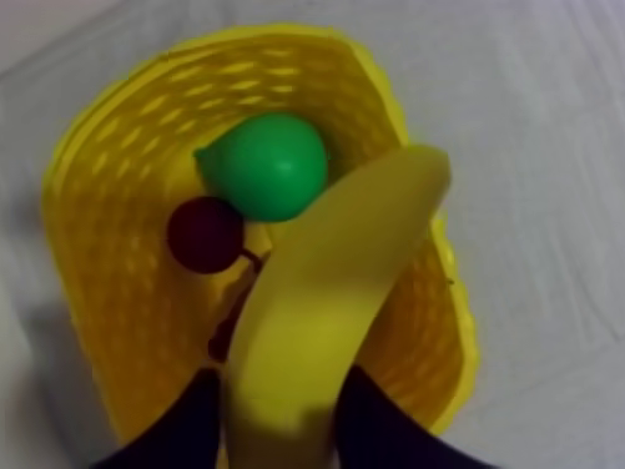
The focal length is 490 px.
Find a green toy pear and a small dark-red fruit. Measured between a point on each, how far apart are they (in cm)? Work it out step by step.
Green toy pear: at (267, 166), depth ≈ 27.5 cm
Small dark-red fruit: at (203, 232), depth ≈ 30.0 cm
Offset in the image plane ≈ 5.5 cm
Depth offset = 30.0 − 27.5 = 2.5 cm
Straight-line distance = √(offset in the image plane² + depth offset²) = √(5.5² + 2.5²) = 6.0 cm
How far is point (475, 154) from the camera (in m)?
0.309
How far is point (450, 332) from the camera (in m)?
0.232
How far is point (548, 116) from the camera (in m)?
0.295
